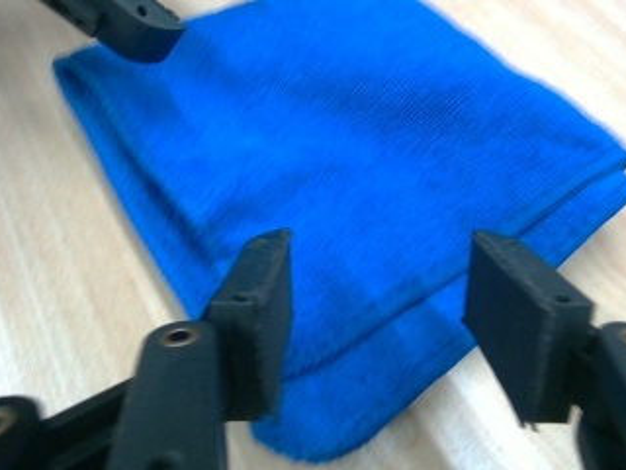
Tell me how far into the scene the spot at 45,279 sits, measured from the camera.
(A) 0.278 meters
(B) 0.071 meters
(C) 0.140 meters
C
distance the blue cloth near 360,147 and the spot at 153,228
(A) 0.026 meters
(B) 0.127 meters
(C) 0.044 meters
(D) 0.074 meters
D
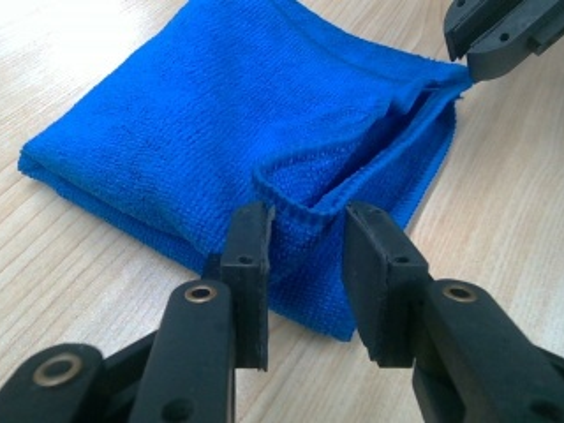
Tell me how far into the scene the cloth near 245,115 sits, measured from the camera.
(A) 0.093 meters
(B) 0.166 meters
B
distance the spot at 314,104 and the cloth near 245,115
(A) 0.072 meters
(B) 0.035 meters
B
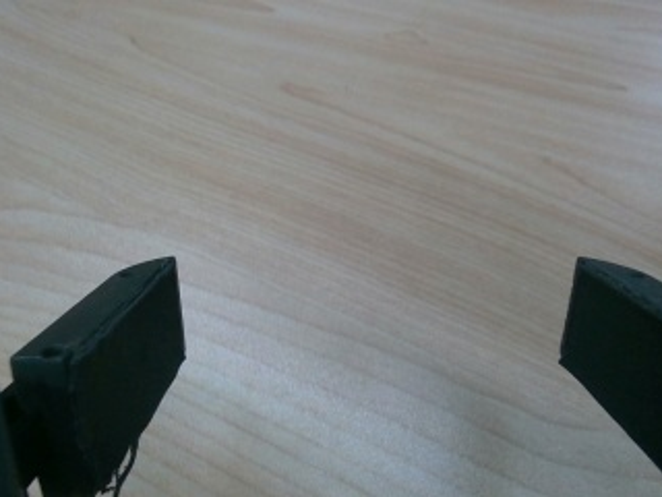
Tell me how far into the scene the spot at 656,137 sits, measured from the camera.
(A) 0.180 meters
(B) 0.356 meters
A
distance the spot at 656,137 and the spot at 319,90
(A) 0.142 meters
(B) 0.240 meters
A
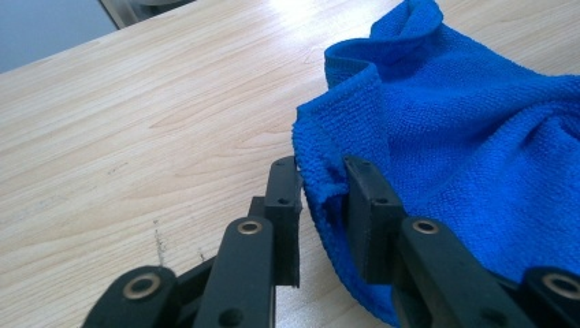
Tell me how far into the scene the spot at 209,190 sits, measured from the camera.
(A) 0.340 meters
(B) 1.302 meters
(C) 0.174 meters
(D) 0.665 meters
C
distance the cloth near 472,137 and the spot at 311,135
(A) 0.099 meters
(B) 0.148 meters
A
